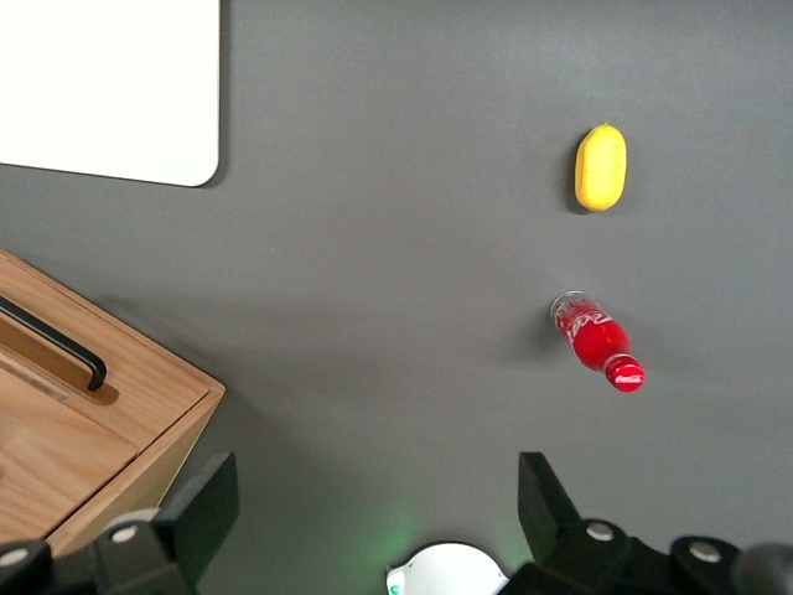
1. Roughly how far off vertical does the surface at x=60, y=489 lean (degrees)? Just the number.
2
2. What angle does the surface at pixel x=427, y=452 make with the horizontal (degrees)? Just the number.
0
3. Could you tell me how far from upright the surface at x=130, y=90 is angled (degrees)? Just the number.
90
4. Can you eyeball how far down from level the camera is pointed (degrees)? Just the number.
74
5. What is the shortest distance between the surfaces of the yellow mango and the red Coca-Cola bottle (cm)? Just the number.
9.6
